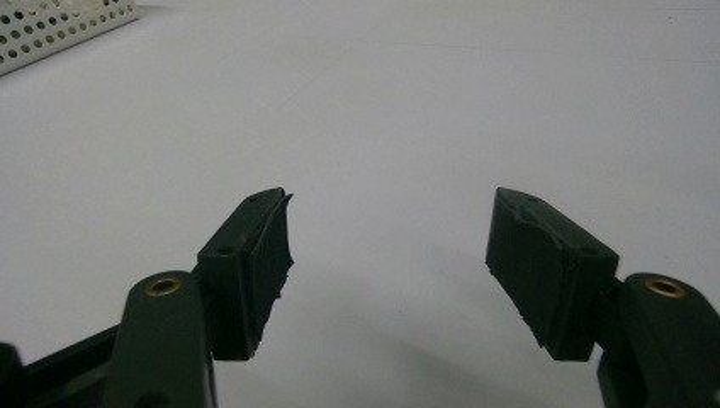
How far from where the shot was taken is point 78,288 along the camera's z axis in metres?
0.16

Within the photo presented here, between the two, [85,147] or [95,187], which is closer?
[95,187]

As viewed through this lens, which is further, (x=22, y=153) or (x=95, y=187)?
(x=22, y=153)

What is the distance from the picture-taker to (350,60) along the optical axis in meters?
0.31

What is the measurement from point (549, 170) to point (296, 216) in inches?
4.88

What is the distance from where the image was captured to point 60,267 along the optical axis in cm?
17.2

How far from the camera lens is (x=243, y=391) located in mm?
119

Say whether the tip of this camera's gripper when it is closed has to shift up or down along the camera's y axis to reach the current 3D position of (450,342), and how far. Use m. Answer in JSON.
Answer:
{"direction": "down", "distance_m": 0.039}

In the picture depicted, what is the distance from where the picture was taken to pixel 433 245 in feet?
0.50

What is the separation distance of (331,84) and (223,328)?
0.779 ft

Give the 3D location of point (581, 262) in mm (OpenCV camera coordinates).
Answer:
(41, 11, 68)

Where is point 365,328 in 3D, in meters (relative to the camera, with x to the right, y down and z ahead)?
(0.002, 0.044, 0.130)

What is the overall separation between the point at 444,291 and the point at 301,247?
0.06 metres

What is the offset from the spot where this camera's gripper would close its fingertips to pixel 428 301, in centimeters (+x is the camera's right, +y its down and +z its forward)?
(1.6, 2.9, 2.2)

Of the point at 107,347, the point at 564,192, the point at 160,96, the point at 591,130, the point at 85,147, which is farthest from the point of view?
the point at 160,96

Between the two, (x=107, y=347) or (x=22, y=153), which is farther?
(x=22, y=153)

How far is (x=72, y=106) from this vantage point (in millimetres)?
307

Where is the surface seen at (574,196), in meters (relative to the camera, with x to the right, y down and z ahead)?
(0.096, -0.003, 0.163)

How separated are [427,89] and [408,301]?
0.17 meters

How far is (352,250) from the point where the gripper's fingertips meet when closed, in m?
0.05

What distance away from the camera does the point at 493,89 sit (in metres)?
0.24

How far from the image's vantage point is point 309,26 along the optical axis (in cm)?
38.8

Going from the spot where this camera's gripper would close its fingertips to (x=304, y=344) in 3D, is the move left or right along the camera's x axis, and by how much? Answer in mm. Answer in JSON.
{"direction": "left", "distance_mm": 28}

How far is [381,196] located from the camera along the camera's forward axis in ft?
0.59

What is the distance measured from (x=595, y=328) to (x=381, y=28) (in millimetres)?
349

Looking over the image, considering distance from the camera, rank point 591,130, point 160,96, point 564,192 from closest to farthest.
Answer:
1. point 564,192
2. point 591,130
3. point 160,96

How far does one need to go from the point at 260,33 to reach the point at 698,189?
0.38 meters
